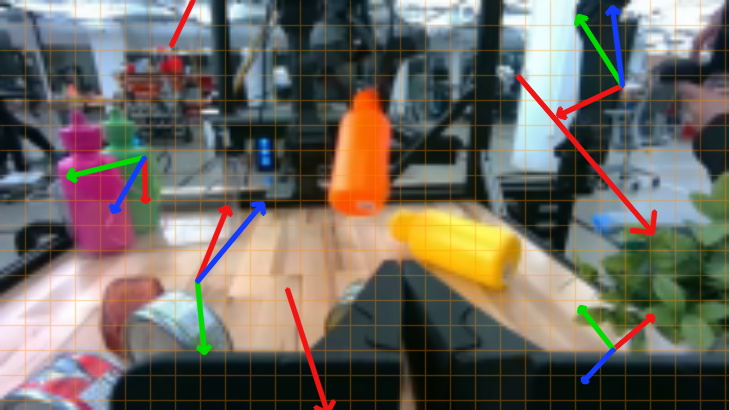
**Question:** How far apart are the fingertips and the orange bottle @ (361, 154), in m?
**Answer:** approximately 0.371 m

